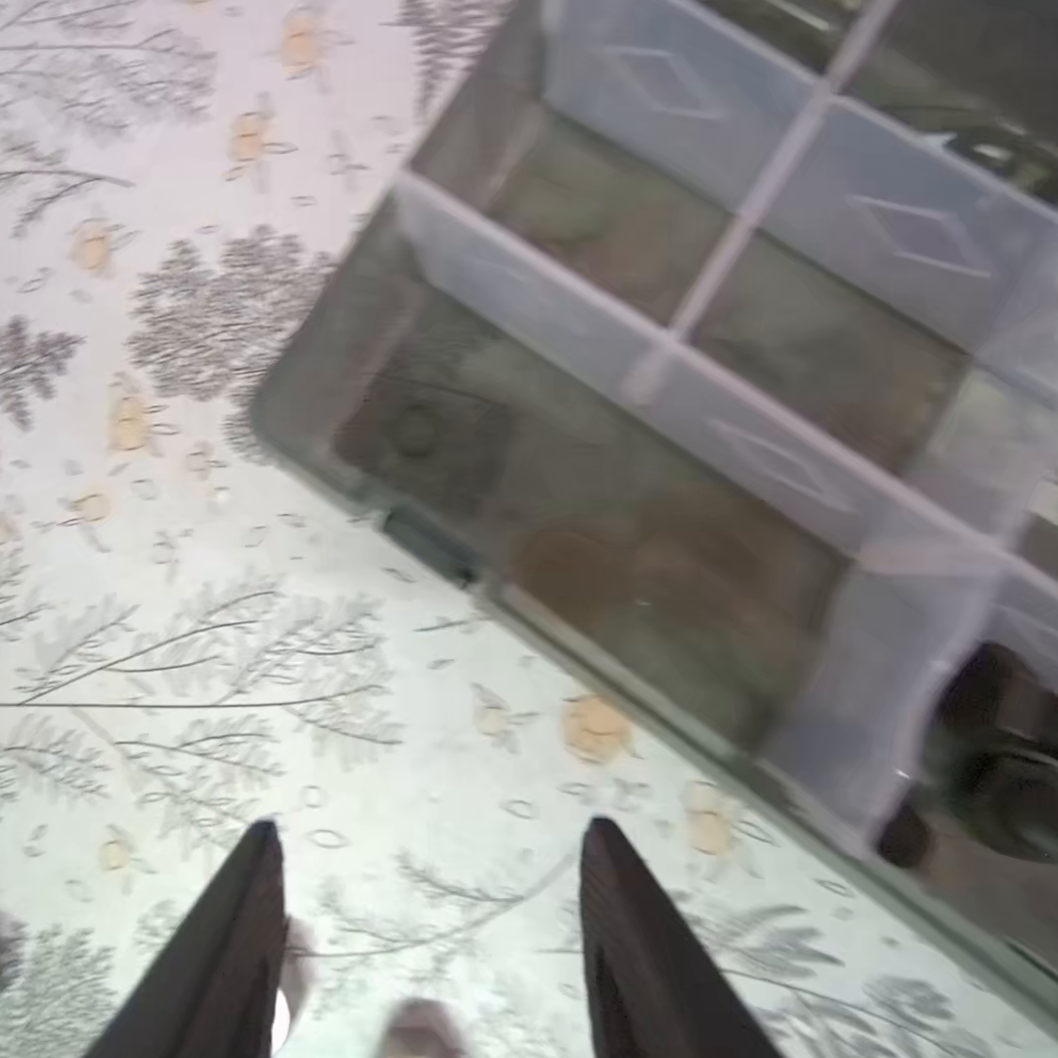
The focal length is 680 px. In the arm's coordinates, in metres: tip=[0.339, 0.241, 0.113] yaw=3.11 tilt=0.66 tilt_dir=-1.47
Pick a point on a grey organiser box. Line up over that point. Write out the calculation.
Grey organiser box: pixel (835, 343)
Going straight down, the gripper lands at: (472, 741)
Offset right in the picture ≈ 0.107 m
Offset up in the picture ≈ 0.105 m
Picture right, in the arm's axes = (cos(yaw), sin(yaw)) = (cos(3.11), sin(3.11)) = (-1.000, 0.032)
Picture up, in the arm's axes = (-sin(yaw), cos(yaw)) = (-0.032, -1.000)
Move = offset right × picture right + offset up × picture up = 0.107 × (-1.000, 0.032) + 0.105 × (-0.032, -1.000) = (-0.110, -0.102) m
New position = tip + move = (0.339, 0.241) + (-0.110, -0.102) = (0.229, 0.139) m
Distance to move = √((-0.110)² + (-0.102)²) = 0.150 m
Lined up already (within 0.02 m)? 0.150 ≥ 0.02, so no
